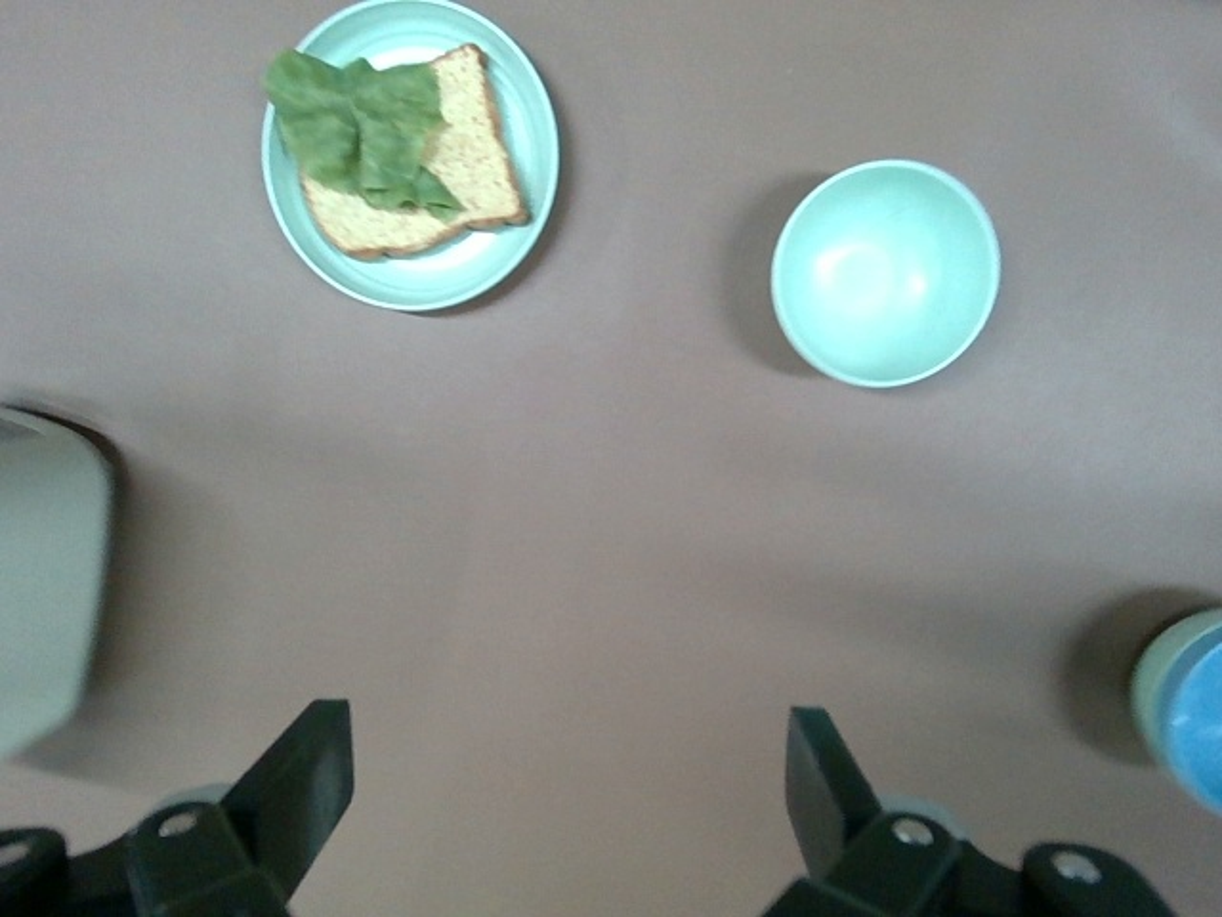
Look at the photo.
Question: depth from camera for the bowl at pixel <888, 253>
Answer in metres.
Answer: 0.49 meters.

Question: Across, is the bowl at pixel <888, 253> bigger than 0.07 meters? Return a boolean.
Answer: True

